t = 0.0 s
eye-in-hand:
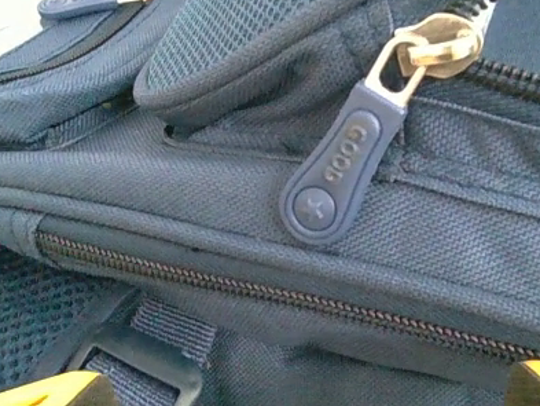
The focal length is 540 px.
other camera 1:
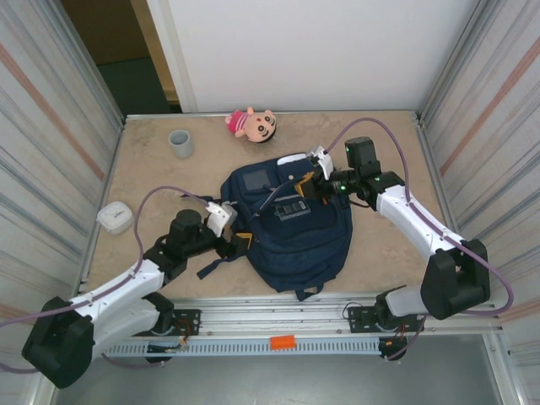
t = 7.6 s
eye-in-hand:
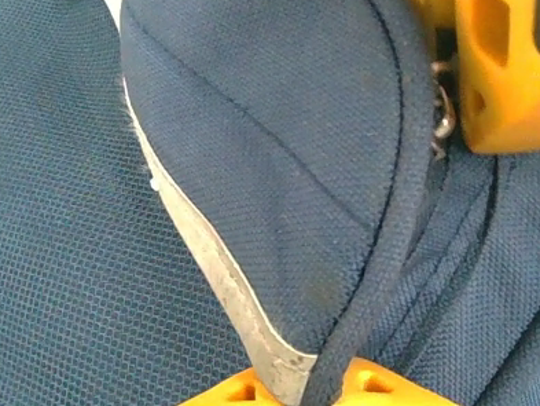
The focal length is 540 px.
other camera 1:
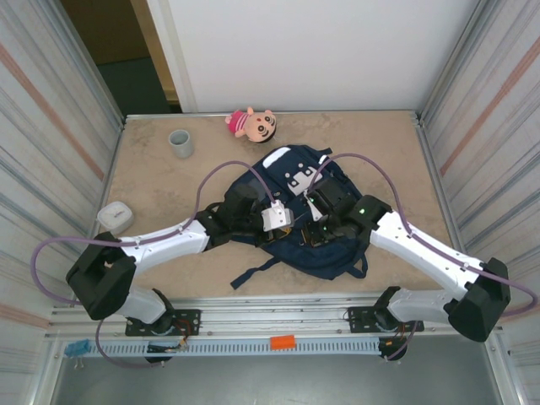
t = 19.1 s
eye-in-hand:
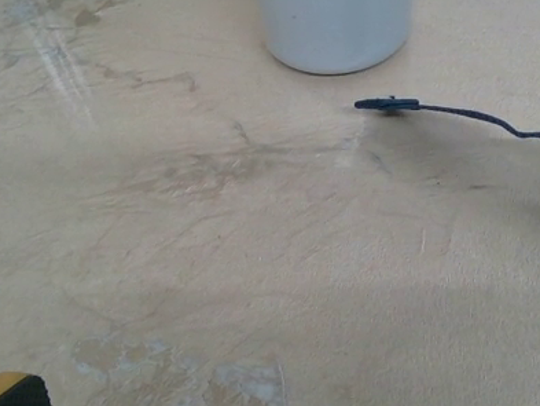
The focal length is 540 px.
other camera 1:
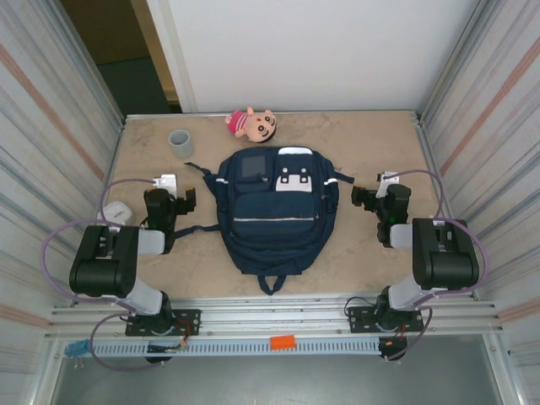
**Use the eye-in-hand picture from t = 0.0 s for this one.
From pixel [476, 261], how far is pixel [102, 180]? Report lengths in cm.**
Roughly 8.9 cm.

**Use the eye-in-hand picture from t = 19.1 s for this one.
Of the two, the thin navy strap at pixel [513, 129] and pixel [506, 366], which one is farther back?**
The thin navy strap at pixel [513, 129].

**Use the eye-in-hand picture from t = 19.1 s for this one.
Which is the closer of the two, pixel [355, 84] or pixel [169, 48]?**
Pixel [355, 84].

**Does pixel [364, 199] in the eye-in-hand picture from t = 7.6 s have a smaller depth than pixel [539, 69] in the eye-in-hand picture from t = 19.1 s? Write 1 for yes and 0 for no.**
1

